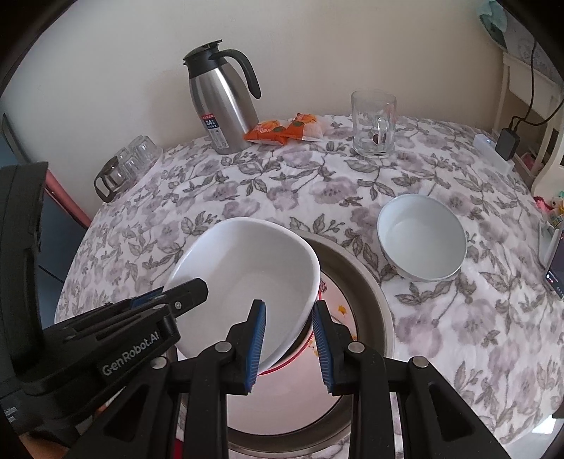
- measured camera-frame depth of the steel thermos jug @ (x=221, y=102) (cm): 36.4
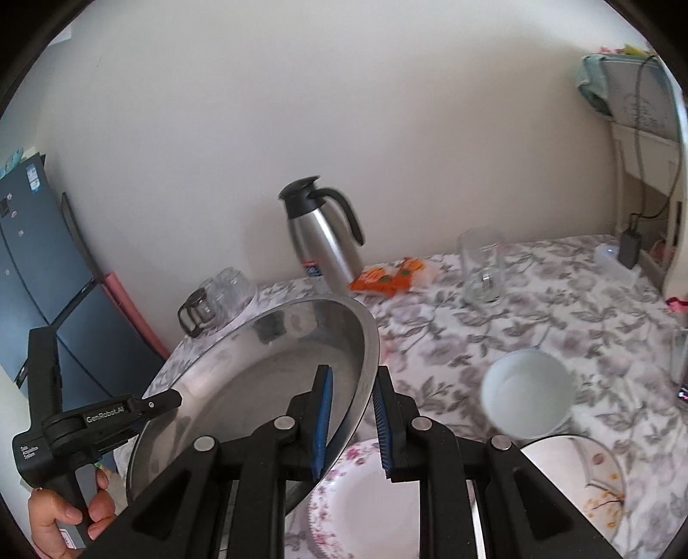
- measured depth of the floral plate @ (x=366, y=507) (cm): 23.7
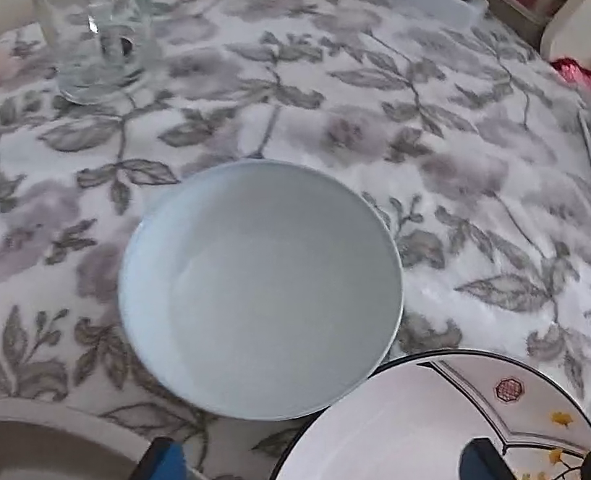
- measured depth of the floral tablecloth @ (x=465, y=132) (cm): 30.0
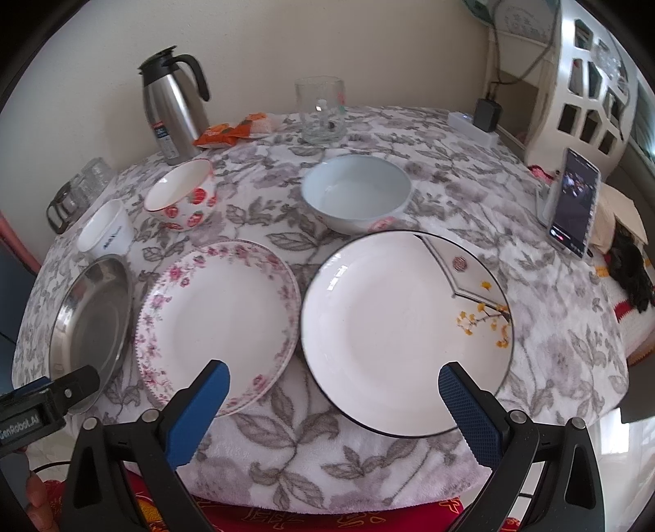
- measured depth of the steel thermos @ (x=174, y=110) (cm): 33.4
